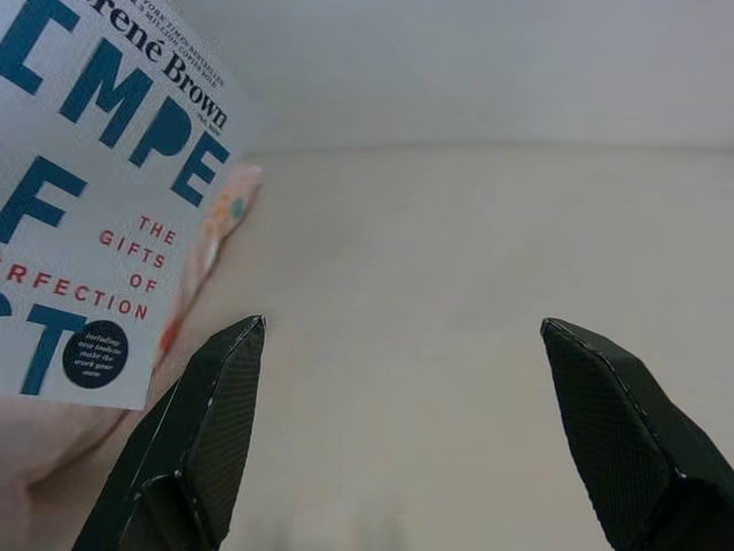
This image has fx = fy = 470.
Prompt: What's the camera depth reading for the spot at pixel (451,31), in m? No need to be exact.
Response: around 0.83 m

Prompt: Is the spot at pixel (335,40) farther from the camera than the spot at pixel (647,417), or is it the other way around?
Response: the spot at pixel (335,40)

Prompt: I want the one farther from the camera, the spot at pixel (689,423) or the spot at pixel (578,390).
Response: the spot at pixel (578,390)

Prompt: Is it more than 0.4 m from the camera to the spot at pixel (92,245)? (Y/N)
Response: N

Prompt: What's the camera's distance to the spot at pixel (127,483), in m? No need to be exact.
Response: around 0.06 m

